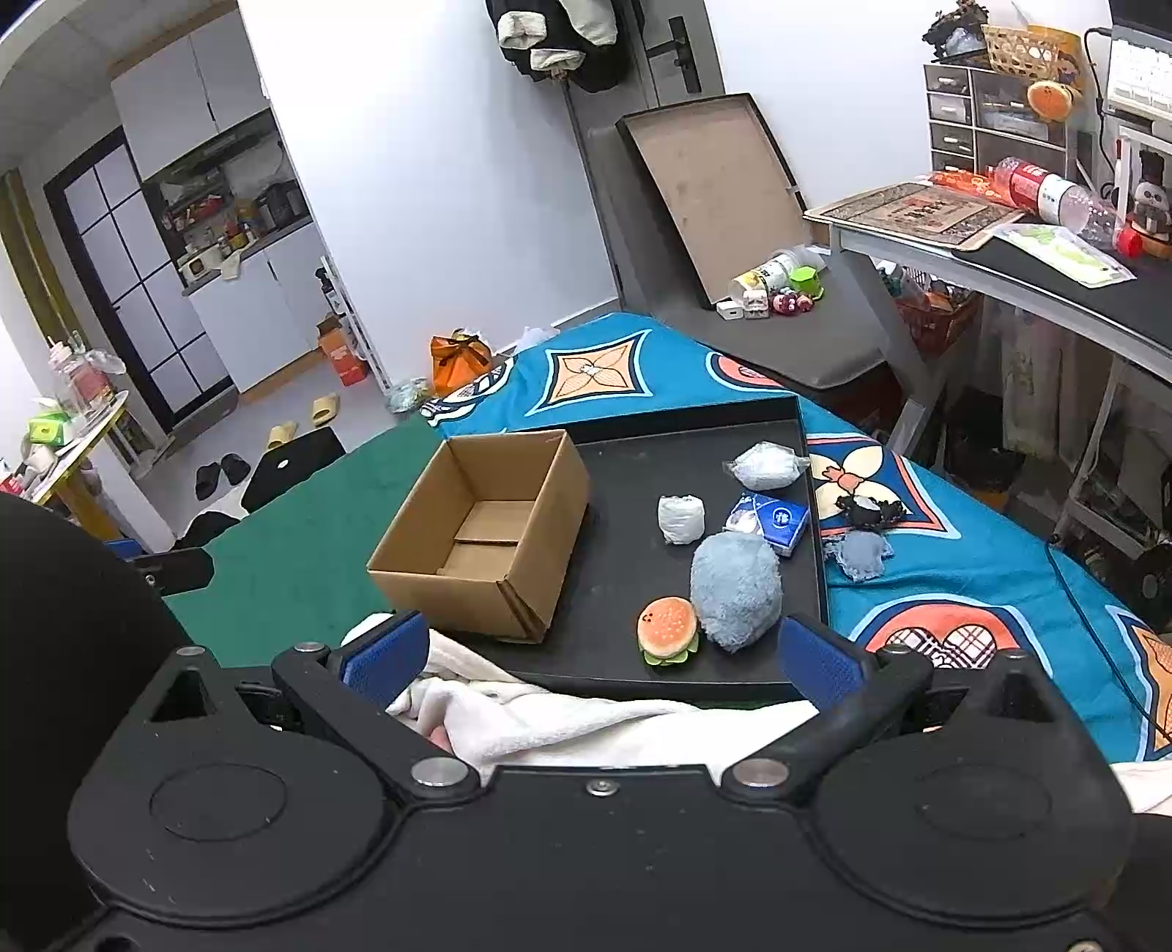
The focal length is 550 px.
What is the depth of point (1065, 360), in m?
0.541
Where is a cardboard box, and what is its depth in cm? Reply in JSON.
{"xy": [477, 547], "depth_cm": 59.2}
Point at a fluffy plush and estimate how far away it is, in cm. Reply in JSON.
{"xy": [734, 567], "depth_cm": 40.8}
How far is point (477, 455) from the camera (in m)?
0.587
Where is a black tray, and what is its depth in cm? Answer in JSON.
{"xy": [641, 458], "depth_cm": 64.6}
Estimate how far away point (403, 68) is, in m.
1.227
